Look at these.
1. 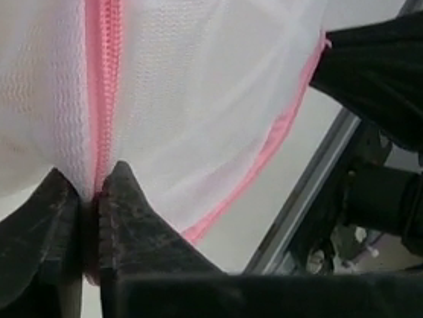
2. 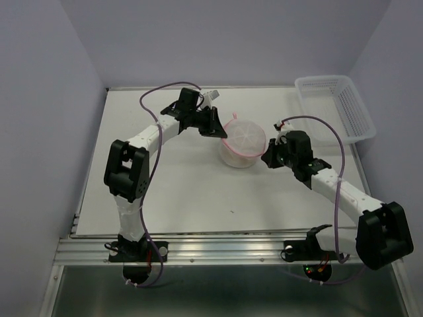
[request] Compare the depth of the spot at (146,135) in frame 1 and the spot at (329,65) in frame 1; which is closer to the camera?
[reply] The spot at (146,135) in frame 1 is closest.
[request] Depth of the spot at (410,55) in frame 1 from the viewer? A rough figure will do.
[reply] The camera is 261 millimeters from the spot at (410,55) in frame 1.
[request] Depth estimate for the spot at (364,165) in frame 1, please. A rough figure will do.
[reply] About 608 millimeters.
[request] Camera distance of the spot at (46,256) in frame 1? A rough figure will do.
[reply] About 83 millimeters from the camera.
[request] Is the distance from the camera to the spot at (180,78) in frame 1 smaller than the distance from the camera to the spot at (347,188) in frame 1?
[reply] yes
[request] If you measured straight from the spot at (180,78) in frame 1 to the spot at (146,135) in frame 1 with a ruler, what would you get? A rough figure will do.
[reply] 18 millimeters or so.
